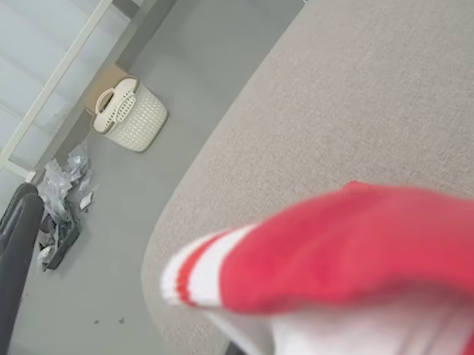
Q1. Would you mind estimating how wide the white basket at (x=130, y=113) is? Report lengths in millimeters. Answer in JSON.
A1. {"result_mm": 189}

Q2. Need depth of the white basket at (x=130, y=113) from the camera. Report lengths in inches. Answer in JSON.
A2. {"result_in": 57.3}

